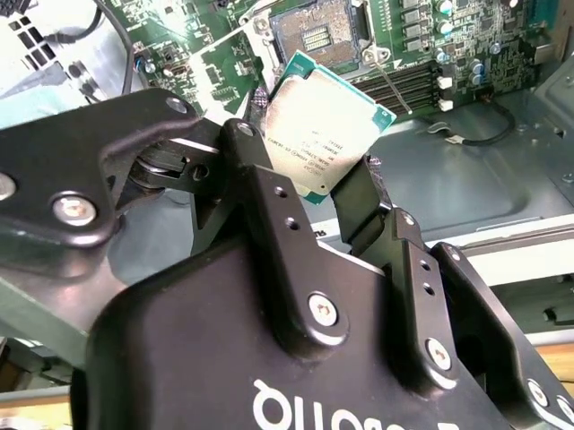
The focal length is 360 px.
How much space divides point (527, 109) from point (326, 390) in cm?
28.0

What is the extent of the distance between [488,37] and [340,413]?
0.301 m

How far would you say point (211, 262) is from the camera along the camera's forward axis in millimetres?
72

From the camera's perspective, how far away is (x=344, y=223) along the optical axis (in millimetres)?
148

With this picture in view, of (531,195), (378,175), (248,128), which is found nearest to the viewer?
(248,128)

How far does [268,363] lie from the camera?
0.203 ft

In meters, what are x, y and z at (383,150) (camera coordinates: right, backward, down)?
(0.084, -0.305, -0.054)

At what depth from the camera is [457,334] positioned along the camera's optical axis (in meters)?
0.111

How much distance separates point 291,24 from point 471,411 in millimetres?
260

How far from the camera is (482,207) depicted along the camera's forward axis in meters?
0.229

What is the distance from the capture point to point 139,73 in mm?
292

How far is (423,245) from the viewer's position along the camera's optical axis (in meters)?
0.128

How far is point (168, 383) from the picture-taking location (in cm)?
5.1

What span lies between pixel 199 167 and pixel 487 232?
0.554 feet

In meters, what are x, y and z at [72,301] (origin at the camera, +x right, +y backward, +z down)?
(-0.037, -0.061, 0.015)

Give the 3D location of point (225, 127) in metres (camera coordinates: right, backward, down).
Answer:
(-0.019, -0.115, -0.028)

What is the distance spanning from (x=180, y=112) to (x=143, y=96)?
0.011 m

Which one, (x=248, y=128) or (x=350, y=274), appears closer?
(x=350, y=274)

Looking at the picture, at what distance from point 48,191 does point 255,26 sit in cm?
24.0

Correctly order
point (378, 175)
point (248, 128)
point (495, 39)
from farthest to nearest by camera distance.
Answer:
point (495, 39), point (378, 175), point (248, 128)

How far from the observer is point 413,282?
0.300 feet

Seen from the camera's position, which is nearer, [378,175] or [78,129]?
[78,129]

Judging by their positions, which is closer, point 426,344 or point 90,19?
point 426,344
